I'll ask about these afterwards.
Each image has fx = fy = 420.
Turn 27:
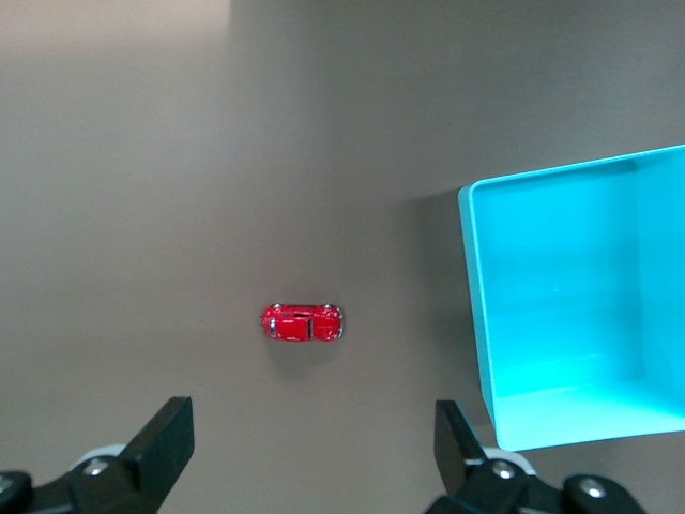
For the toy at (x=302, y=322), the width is 1.8 in.
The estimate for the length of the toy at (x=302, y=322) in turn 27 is 4.0 in.
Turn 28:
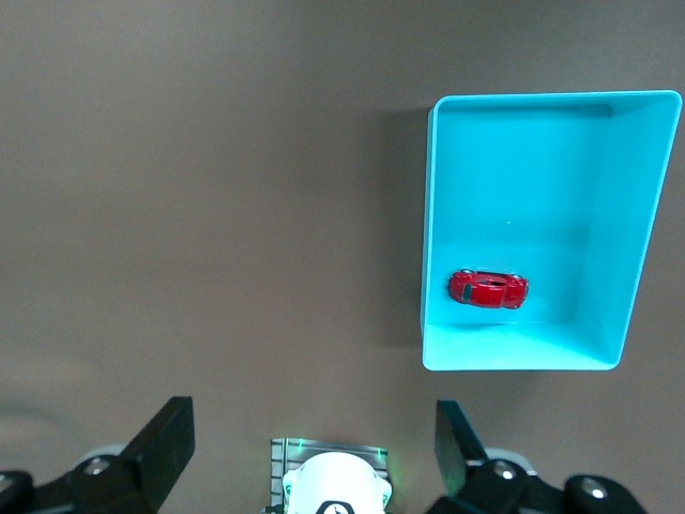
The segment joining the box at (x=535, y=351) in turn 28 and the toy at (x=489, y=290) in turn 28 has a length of 3.8 in.
